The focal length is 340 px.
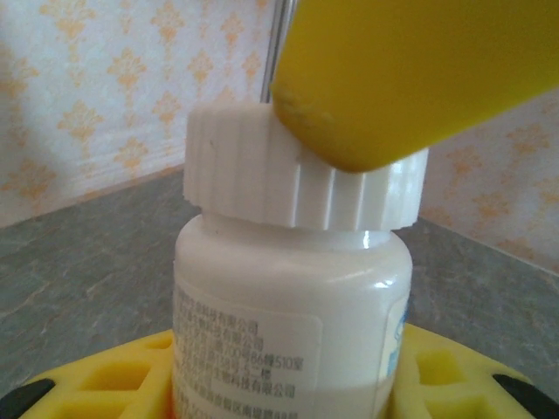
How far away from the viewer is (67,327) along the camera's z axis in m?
0.292

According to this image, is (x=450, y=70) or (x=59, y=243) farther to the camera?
(x=59, y=243)

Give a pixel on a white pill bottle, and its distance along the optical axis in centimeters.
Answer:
[288,324], 5.1 centimeters

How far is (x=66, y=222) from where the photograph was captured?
16.32 inches

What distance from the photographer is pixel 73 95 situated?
417mm

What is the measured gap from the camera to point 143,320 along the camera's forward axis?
0.313 meters

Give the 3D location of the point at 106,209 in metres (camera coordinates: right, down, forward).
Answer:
(-0.223, 0.000, 0.451)

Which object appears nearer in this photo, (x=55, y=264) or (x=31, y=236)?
(x=55, y=264)

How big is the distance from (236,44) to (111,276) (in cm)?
46.7

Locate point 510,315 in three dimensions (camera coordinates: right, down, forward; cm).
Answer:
(28.4, 12.7, 41.1)

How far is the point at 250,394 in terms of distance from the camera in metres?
0.053

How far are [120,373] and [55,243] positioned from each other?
0.377 metres

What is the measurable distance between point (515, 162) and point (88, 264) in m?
0.648

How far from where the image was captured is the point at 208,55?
576mm

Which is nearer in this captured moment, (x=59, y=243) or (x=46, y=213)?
(x=59, y=243)

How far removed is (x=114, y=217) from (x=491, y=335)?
468mm

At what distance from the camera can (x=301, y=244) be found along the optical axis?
0.176 feet

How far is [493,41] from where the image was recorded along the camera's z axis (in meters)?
0.033
